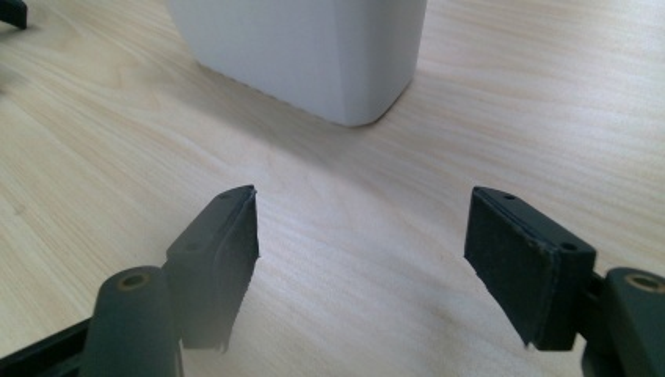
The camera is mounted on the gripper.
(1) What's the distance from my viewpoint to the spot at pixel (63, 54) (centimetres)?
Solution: The spot at pixel (63, 54) lies at roughly 25.3 centimetres from the camera.
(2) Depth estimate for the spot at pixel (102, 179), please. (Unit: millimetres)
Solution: The spot at pixel (102, 179) sits 182 millimetres from the camera.
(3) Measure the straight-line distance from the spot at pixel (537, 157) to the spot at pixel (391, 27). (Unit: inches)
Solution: The vector from the spot at pixel (537, 157) to the spot at pixel (391, 27) has a length of 3.7 inches.
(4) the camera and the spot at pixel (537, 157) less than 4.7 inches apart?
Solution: Nope
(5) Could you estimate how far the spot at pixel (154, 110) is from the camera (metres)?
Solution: The spot at pixel (154, 110) has a depth from the camera of 0.208 metres.
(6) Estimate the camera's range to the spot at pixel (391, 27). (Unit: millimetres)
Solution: The spot at pixel (391, 27) lies at roughly 139 millimetres from the camera.
